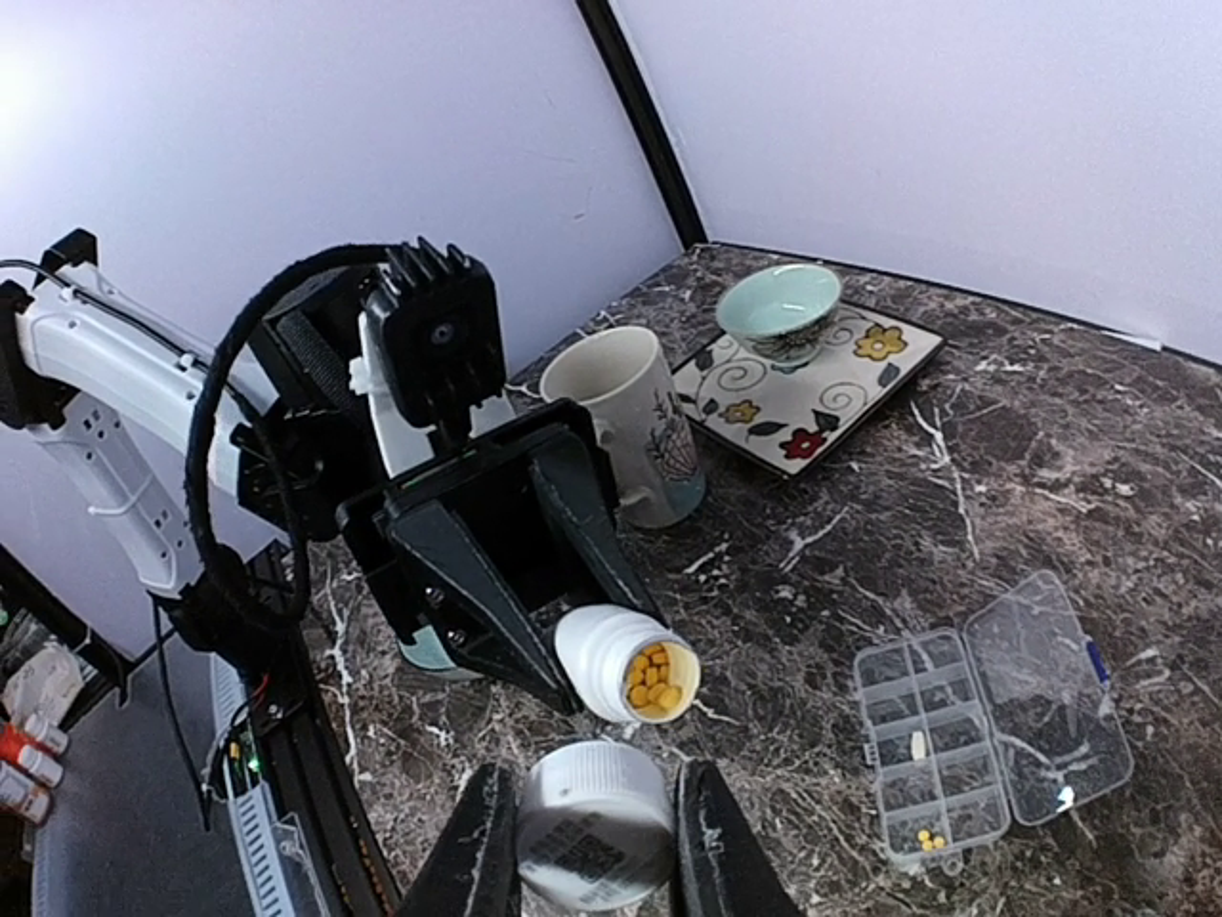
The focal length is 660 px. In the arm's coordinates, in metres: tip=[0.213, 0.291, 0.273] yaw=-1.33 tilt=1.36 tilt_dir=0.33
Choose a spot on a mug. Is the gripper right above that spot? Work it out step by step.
Mug: pixel (642, 419)
Going straight down, the gripper lands at: (595, 792)
Offset right in the picture ≈ -0.030 m (measured parallel to the ground, though from here the point appears right of the landing spot)
Offset up in the picture ≈ 0.323 m
Picture right, in the arm's axes = (cos(yaw), sin(yaw)) = (cos(-1.33), sin(-1.33)) = (0.238, -0.971)
Picture up, in the arm's axes = (-sin(yaw), cos(yaw)) = (0.971, 0.238)
Move = offset right · picture right + offset up · picture up = -0.030 · (0.238, -0.971) + 0.323 · (0.971, 0.238) = (0.306, 0.106) m
Target = tip + move = (0.213, 0.291) + (0.306, 0.106) = (0.519, 0.397) m
Length of the move = √(0.306² + 0.106²) = 0.324 m
Lined up (within 0.02 m)? 0.324 ≥ 0.02, so no
